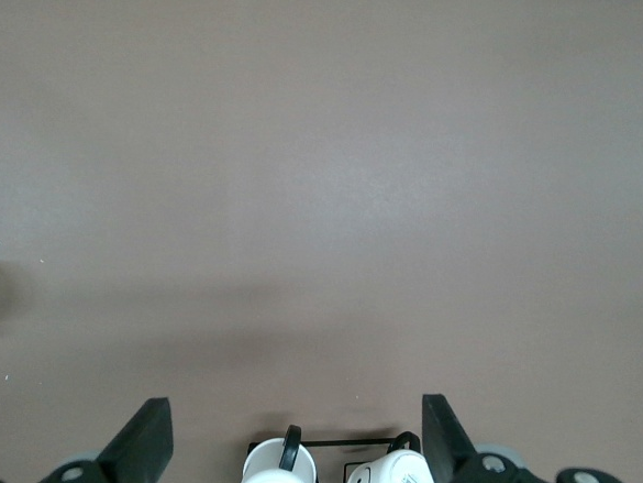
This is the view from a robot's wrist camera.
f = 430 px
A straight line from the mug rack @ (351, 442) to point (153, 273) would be 37.7 cm long.
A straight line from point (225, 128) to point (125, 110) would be 13.9 cm long.
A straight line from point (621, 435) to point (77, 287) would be 83.3 cm long.
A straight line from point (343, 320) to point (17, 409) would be 48.3 cm long.
